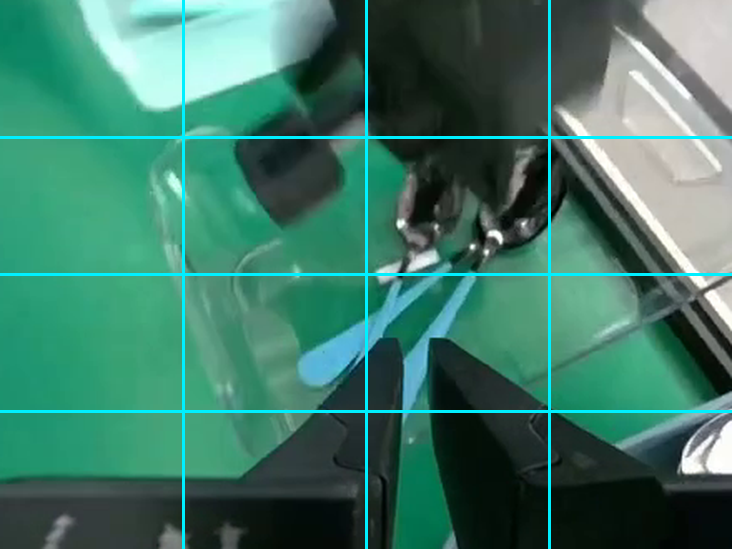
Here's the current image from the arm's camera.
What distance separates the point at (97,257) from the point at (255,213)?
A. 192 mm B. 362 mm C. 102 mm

C. 102 mm

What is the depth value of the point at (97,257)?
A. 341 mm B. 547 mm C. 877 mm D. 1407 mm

A. 341 mm

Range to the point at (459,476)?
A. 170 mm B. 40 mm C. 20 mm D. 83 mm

D. 83 mm

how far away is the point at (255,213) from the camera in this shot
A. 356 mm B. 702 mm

A. 356 mm

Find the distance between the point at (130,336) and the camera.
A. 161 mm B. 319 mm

B. 319 mm

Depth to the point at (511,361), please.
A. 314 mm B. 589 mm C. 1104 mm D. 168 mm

A. 314 mm

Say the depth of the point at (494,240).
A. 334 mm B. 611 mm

A. 334 mm

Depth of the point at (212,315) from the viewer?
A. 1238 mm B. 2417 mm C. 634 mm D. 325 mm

D. 325 mm

